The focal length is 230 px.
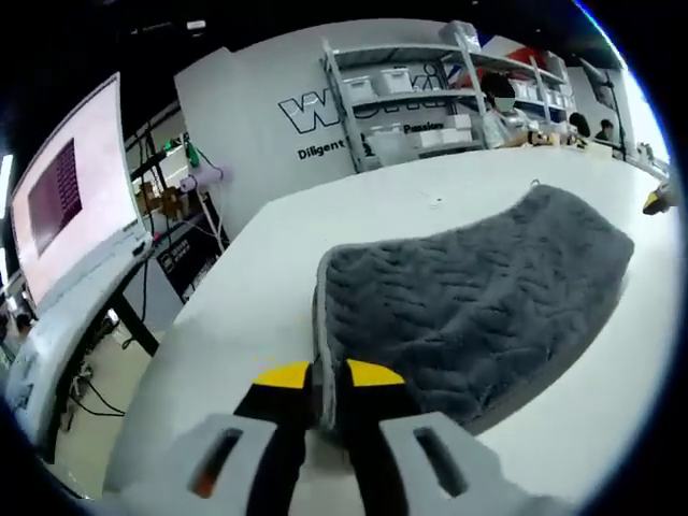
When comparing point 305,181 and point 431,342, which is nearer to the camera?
point 431,342

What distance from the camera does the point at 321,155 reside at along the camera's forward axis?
250.3cm

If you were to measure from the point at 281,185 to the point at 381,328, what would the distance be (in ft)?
8.63

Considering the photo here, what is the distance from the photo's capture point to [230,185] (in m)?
2.30

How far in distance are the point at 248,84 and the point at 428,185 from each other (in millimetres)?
2636

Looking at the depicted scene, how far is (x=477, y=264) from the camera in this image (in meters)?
0.16

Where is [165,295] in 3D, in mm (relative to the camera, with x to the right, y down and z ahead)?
(-1459, 304, 1464)

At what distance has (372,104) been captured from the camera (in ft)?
7.66

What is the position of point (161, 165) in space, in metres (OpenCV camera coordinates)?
(-2.735, -1.445, 2.457)

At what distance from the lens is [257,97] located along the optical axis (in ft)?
6.58

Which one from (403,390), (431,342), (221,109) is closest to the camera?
(403,390)

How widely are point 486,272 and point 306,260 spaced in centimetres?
24.5

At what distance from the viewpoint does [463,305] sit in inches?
5.23

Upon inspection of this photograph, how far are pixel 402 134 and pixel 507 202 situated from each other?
1.49 m

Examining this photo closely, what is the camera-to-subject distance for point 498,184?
0.40 metres

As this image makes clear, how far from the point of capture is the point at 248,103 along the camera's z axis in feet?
6.58

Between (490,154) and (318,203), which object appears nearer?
(318,203)
